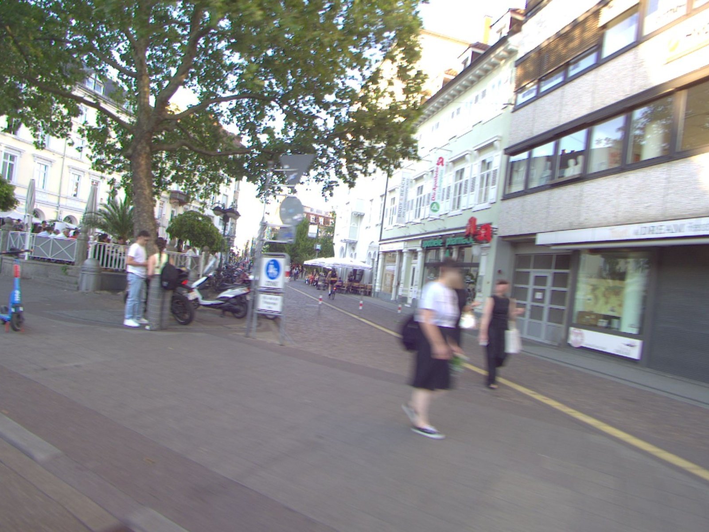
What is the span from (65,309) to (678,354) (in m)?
13.9

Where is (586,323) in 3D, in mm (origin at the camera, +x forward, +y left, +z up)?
(13408, -6994, -1672)

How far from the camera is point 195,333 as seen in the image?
8.23m

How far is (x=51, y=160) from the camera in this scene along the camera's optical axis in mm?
39235

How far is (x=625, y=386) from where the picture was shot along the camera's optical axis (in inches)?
332

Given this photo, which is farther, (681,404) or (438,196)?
(438,196)

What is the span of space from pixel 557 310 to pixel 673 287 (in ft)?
13.5

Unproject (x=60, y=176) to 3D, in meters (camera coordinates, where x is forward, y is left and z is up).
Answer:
(40.62, 27.81, 8.15)

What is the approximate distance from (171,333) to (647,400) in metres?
8.25

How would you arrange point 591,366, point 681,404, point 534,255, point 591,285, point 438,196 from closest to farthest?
1. point 681,404
2. point 591,366
3. point 591,285
4. point 534,255
5. point 438,196

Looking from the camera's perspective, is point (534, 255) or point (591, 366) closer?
point (591, 366)

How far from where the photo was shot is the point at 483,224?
19174 mm

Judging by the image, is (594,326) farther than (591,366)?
Yes

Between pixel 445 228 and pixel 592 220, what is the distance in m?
10.1

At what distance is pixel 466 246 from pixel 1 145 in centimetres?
3796

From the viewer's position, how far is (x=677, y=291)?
1080cm

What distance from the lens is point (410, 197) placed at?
27.7m

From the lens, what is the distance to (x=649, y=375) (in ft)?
33.9

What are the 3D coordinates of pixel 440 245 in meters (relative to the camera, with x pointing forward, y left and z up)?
(22.40, -4.36, 0.99)

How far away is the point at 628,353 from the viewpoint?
1173 cm

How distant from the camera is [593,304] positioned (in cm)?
1361

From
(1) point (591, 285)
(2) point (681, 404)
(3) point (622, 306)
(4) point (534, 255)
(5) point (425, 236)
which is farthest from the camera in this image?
(5) point (425, 236)

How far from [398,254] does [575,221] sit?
51.8ft
